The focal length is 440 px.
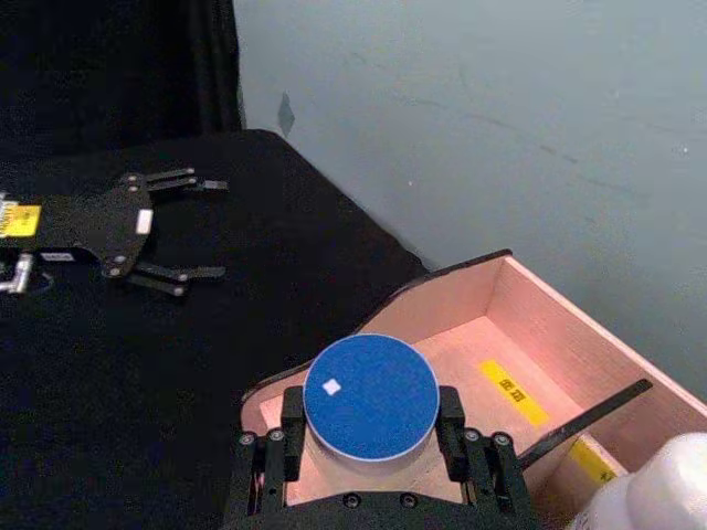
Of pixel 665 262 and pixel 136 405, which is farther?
pixel 136 405

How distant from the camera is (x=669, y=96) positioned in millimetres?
250

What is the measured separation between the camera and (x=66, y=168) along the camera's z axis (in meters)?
0.662

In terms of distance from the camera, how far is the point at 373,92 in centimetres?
49.8

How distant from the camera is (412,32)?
1.361ft

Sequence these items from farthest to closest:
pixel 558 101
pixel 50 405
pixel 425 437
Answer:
pixel 50 405, pixel 558 101, pixel 425 437

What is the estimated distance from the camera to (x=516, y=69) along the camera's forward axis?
0.330 m

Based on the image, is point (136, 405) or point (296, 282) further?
point (296, 282)

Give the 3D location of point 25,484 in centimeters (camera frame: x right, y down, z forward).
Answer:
(-21.7, 14.7, 28.9)

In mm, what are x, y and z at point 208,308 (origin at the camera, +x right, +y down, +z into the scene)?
(-140, 43, 429)

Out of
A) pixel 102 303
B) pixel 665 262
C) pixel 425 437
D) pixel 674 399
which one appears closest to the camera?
pixel 425 437

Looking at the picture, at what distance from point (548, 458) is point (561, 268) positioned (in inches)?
7.73

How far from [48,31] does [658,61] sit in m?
0.819

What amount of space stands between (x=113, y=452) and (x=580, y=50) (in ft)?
1.395

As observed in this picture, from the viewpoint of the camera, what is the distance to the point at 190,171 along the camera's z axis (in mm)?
334

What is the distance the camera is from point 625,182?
28.6 centimetres

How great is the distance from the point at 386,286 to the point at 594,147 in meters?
0.239

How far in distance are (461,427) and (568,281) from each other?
0.250 m

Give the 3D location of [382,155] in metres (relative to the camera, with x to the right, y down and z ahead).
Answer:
(0.038, -0.132, 0.521)

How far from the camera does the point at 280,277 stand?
47.2 centimetres

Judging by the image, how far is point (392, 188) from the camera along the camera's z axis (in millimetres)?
526

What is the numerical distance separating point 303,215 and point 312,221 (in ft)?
0.057

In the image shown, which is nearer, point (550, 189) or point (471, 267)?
point (471, 267)
